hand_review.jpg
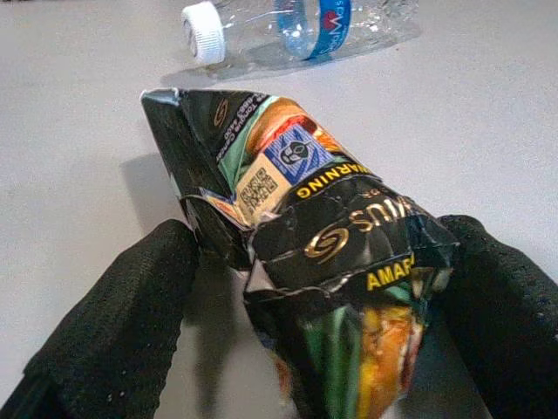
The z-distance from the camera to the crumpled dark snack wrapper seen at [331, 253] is 69mm.
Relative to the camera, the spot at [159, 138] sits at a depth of 113mm.
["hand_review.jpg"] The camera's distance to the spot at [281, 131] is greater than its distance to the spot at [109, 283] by 27mm.
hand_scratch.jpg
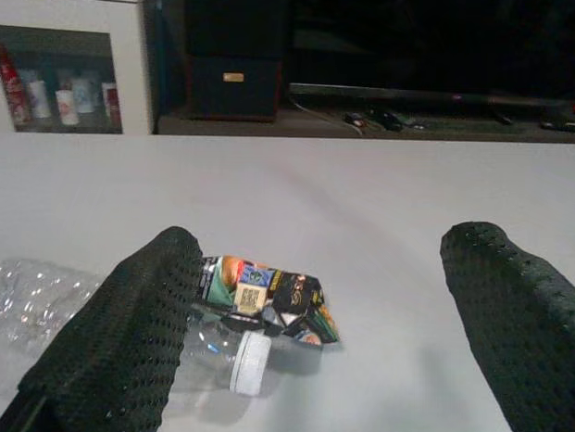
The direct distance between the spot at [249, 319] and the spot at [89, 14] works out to 811mm.
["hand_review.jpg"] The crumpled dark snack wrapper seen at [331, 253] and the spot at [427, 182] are 81mm apart.
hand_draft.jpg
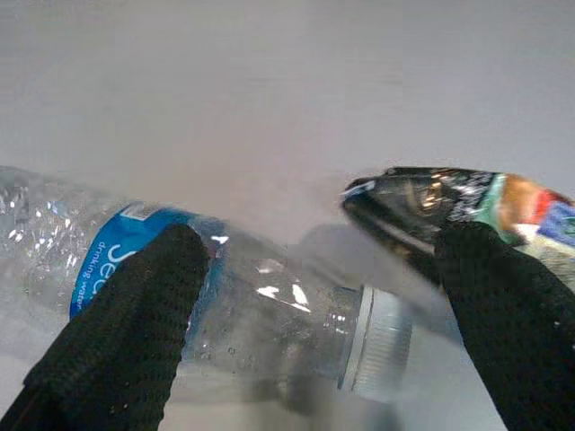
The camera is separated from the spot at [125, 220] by 122mm.
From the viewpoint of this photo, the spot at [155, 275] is 71mm away.
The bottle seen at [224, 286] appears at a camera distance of 124mm.
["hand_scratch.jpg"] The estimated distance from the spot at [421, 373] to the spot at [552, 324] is 174mm.
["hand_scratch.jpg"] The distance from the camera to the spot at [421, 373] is 214mm.
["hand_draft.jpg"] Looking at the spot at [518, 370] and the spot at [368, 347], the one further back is the spot at [368, 347].
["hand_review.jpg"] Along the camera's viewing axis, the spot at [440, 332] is 89mm out.
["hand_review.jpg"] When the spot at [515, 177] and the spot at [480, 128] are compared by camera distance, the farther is the spot at [480, 128].
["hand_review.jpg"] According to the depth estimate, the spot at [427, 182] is 133mm from the camera.
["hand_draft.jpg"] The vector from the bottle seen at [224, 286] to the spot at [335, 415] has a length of 57mm.
